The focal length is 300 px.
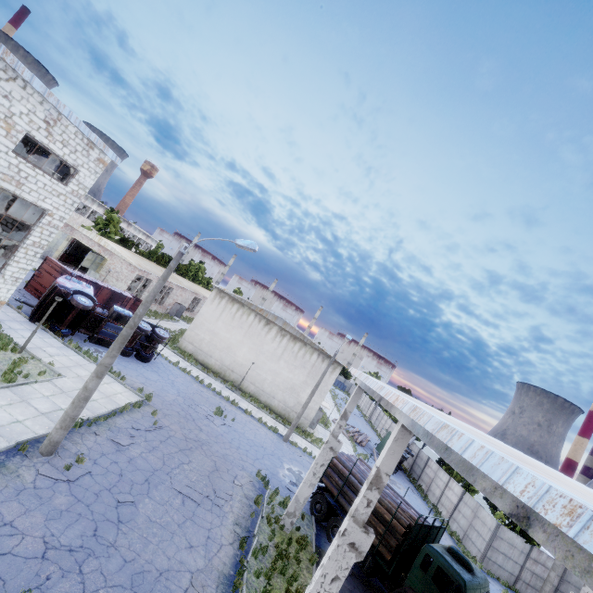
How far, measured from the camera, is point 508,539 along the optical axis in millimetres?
24359

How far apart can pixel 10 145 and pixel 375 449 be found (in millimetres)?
47952

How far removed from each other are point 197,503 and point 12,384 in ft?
30.5

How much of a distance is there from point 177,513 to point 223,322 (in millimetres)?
21951

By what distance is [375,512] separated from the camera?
14414 mm

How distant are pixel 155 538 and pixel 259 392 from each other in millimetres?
21377

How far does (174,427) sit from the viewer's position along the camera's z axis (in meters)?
17.1

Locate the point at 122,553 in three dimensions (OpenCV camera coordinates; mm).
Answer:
(-5173, 7656, 8828)

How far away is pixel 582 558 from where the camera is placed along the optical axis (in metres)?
2.66

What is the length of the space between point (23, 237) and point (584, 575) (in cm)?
2086

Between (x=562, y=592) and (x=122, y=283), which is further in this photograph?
(x=122, y=283)

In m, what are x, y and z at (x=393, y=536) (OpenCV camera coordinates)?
(4.39, 10.89, 13.43)

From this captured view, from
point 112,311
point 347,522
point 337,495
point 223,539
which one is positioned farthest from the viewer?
point 112,311

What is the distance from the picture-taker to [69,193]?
15398 mm

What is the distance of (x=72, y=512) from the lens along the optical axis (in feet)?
29.8

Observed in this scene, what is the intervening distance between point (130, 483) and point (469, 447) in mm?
12447

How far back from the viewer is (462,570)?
39.0ft

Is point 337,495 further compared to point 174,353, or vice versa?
point 174,353

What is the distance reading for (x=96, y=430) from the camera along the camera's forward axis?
13000mm

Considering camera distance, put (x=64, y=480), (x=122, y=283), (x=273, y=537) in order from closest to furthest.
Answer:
(x=64, y=480)
(x=273, y=537)
(x=122, y=283)

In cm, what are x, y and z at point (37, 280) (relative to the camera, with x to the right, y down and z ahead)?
(-2016, -126, 2308)

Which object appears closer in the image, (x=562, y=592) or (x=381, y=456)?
(x=381, y=456)

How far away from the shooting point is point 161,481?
12.5 m
